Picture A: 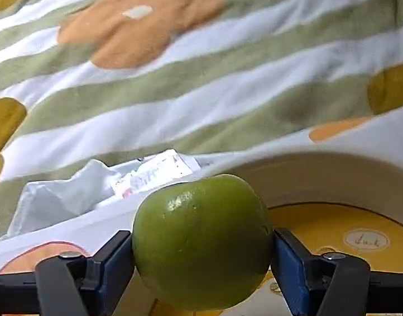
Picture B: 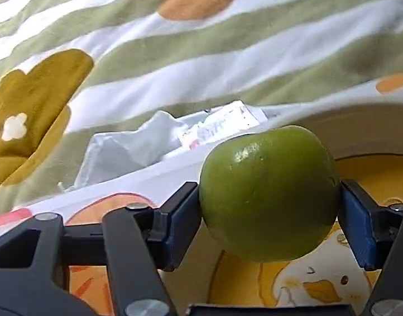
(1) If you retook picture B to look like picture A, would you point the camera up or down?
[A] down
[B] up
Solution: B
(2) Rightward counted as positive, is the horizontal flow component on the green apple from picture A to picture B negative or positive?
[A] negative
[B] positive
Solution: B
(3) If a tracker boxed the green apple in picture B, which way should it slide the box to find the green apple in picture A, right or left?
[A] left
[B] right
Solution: A
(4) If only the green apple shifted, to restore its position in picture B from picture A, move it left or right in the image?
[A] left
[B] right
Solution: B
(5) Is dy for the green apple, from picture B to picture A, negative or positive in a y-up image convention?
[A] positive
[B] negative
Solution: B
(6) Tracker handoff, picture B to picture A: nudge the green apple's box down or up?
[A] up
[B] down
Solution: B
